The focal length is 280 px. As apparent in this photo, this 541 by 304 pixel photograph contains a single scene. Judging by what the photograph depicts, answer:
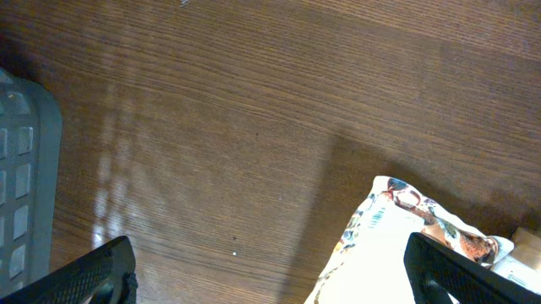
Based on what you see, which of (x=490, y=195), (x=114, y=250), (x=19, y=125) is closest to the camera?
(x=114, y=250)

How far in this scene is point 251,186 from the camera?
0.266 metres

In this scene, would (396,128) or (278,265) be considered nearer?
(396,128)

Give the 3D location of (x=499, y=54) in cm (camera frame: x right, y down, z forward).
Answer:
(19.8, -8.6, 23.7)

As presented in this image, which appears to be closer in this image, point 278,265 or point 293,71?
point 293,71

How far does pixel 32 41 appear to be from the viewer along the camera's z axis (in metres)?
0.256

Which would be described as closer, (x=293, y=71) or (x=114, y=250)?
(x=114, y=250)

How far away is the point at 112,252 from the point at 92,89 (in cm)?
23.5

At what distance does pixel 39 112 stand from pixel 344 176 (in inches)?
11.30

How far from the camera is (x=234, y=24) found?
245 millimetres

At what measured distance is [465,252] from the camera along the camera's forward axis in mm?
236

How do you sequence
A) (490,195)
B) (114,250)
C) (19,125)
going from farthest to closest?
(490,195) → (19,125) → (114,250)

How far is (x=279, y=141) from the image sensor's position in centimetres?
25.9

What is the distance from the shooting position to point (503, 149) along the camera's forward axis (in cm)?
24.9

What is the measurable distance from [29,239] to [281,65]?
0.292 m

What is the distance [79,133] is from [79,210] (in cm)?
8.0

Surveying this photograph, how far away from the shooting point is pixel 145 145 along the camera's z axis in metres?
0.266

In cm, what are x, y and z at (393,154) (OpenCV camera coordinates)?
(11.3, 0.1, 25.5)

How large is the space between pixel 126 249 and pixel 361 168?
0.215m

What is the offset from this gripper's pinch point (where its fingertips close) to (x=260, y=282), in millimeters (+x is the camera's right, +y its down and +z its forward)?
(-10, 100, 186)

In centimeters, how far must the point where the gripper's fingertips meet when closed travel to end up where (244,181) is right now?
17.3

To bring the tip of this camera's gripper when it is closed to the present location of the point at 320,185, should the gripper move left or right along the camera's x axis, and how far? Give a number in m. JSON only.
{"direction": "right", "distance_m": 0.048}

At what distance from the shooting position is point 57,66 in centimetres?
25.8

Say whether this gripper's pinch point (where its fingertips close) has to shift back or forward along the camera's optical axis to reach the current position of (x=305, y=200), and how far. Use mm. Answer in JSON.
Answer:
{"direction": "forward", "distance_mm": 171}

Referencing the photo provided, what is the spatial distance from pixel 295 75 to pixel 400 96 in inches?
3.80

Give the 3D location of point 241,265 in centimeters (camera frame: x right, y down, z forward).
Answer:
(-3.1, 11.5, 28.0)

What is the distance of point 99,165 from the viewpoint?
0.271 metres
